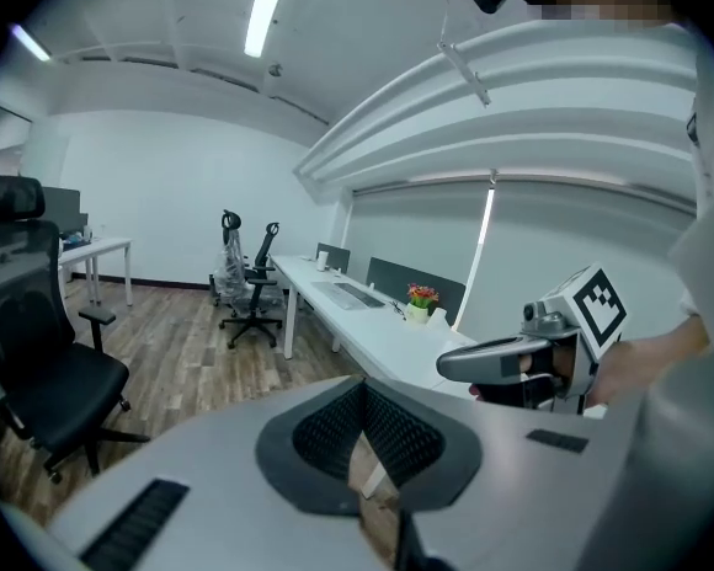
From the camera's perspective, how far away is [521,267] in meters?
0.865

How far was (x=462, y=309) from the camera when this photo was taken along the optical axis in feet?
3.821

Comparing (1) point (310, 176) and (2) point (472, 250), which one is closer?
(2) point (472, 250)

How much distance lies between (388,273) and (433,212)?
65.3cm

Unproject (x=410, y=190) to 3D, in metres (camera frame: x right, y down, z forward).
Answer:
(0.499, -0.900, 1.603)

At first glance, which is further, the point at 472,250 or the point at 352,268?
the point at 352,268

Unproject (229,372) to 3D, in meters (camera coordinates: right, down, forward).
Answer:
(-0.959, 0.649, 1.168)

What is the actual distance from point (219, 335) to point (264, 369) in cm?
66.6

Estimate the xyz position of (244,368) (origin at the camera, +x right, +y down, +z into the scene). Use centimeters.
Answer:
(-88.2, 64.7, 125.8)

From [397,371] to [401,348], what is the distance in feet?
0.468

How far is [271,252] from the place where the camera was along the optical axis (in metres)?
2.768

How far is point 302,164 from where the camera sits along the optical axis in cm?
228.0

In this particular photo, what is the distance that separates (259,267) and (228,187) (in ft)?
4.682

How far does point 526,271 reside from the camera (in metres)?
0.841

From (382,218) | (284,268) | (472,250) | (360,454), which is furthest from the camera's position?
(382,218)

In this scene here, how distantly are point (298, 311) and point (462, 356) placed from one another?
2.614 metres

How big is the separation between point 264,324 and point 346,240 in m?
1.481

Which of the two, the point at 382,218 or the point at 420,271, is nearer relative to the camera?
the point at 420,271

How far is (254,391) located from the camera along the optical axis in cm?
108.0

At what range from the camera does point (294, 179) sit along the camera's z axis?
2.643 m

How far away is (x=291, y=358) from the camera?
1556 mm

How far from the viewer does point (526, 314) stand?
168 millimetres

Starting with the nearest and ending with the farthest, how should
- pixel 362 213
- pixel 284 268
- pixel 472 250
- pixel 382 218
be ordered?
1. pixel 472 250
2. pixel 284 268
3. pixel 382 218
4. pixel 362 213
